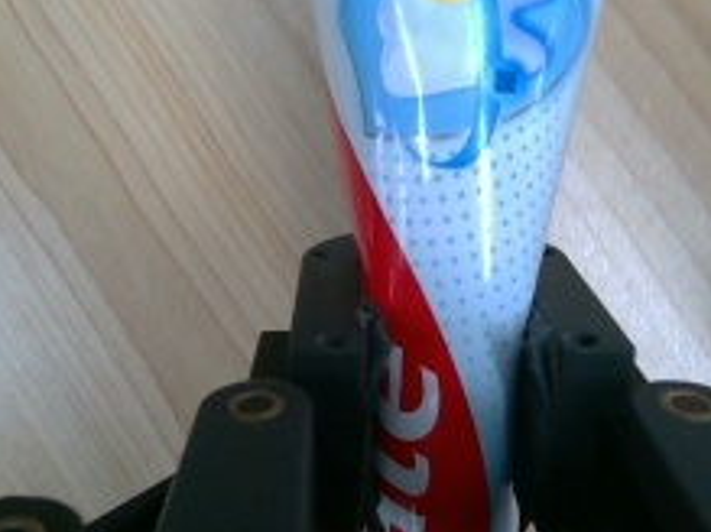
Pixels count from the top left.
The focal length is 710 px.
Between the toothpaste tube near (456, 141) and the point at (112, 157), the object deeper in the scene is the point at (112, 157).
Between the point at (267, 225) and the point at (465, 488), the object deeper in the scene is the point at (267, 225).
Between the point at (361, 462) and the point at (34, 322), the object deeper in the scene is the point at (34, 322).
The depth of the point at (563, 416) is 77 mm.
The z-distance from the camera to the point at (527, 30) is 73 mm.
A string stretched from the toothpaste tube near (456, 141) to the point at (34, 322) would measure 121 mm.
